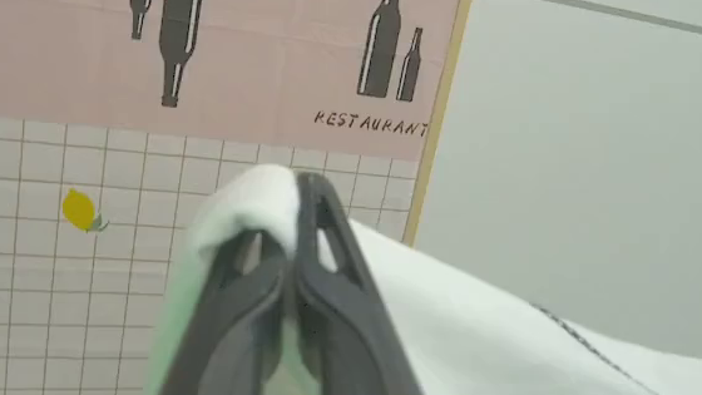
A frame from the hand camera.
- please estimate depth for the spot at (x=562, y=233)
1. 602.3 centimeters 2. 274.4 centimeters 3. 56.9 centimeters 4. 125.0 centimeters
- 4. 125.0 centimeters
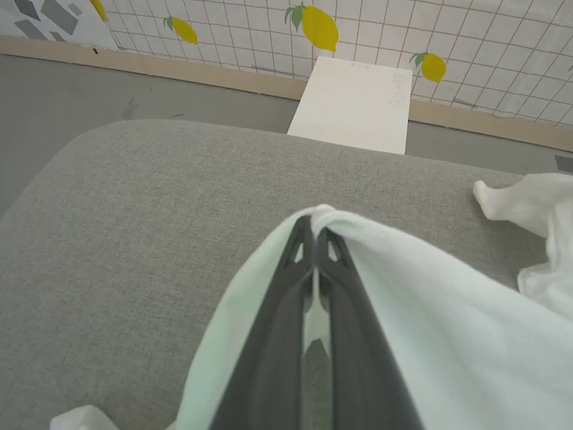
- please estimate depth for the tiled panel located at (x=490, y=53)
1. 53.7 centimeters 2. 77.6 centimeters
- 1. 53.7 centimeters
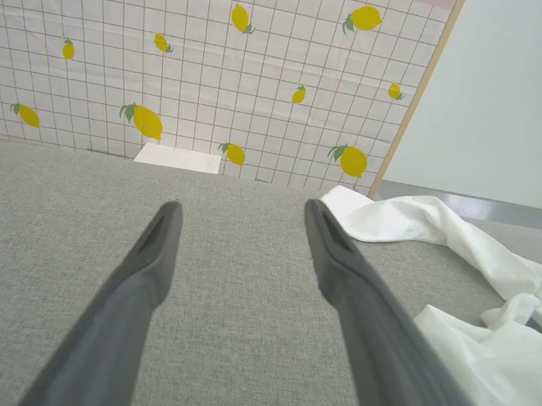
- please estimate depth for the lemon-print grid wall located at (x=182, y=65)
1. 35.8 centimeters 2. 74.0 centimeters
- 2. 74.0 centimeters
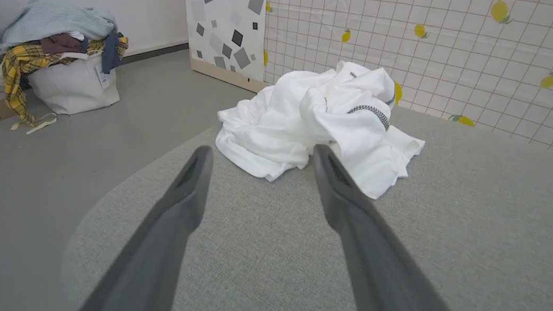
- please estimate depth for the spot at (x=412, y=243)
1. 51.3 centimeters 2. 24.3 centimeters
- 2. 24.3 centimeters
